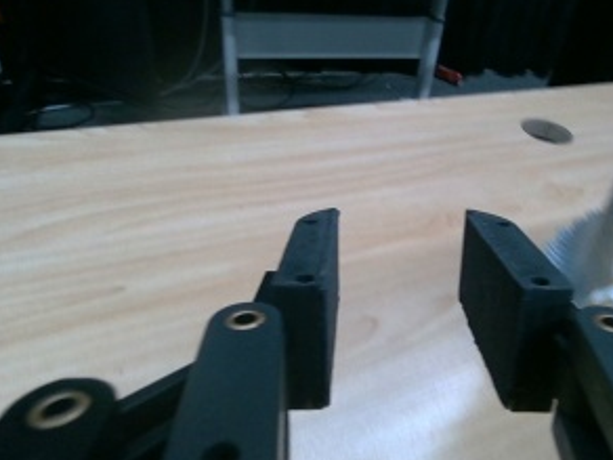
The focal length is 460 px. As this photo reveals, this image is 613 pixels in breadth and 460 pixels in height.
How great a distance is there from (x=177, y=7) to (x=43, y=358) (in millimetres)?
1759

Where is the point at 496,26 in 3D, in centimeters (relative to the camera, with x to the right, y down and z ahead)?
(92.1, -98.9, 209.8)

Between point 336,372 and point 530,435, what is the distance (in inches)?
3.51

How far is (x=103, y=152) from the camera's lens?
342 mm

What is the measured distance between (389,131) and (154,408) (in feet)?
1.174

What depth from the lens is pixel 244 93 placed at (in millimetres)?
1885

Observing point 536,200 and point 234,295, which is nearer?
point 234,295

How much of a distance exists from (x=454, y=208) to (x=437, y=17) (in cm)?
150.6

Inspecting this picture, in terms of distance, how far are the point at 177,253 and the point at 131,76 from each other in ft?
4.395

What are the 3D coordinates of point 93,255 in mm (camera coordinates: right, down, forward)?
(-116, 14, 264)

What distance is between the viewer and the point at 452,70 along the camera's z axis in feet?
7.121

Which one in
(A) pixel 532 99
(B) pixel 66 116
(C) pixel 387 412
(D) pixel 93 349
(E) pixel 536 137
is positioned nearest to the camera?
(C) pixel 387 412

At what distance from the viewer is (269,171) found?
0.335 m

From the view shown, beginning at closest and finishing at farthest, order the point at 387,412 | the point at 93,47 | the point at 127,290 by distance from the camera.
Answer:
1. the point at 387,412
2. the point at 127,290
3. the point at 93,47

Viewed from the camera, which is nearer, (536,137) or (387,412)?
(387,412)

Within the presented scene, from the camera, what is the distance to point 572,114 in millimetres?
446

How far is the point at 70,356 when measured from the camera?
21.6 cm

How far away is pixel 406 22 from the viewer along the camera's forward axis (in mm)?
1598

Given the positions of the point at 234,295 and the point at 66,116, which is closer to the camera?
the point at 234,295

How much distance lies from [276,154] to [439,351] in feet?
0.652

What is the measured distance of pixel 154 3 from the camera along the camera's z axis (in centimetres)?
168.3

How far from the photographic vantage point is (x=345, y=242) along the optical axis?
28.0cm

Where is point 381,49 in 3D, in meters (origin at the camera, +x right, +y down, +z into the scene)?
(0.276, -0.662, 1.638)
